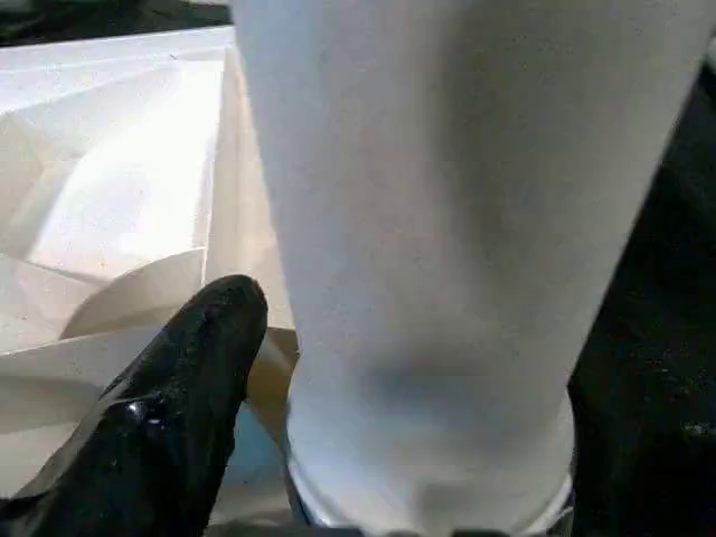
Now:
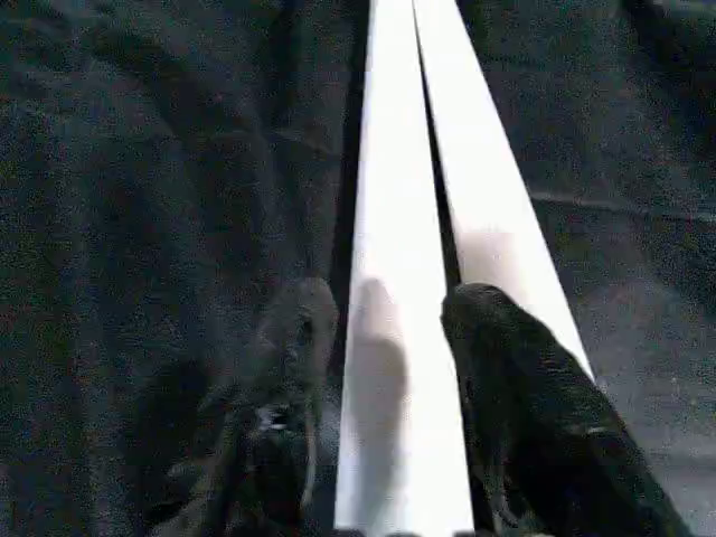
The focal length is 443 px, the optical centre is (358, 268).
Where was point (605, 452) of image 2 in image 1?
on the gripper
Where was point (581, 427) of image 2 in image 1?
on the gripper
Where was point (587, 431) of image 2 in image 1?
on the gripper
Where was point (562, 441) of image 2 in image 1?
on the gripper
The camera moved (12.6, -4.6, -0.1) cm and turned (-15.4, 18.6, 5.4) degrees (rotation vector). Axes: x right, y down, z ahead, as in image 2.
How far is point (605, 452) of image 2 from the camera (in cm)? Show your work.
In image 1: it moves with the camera, so can't triangulate
Depth by eye ≈ 6.3 cm
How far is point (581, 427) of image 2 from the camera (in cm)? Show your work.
In image 1: it moves with the camera, so can't triangulate
Depth by eye ≈ 6.6 cm
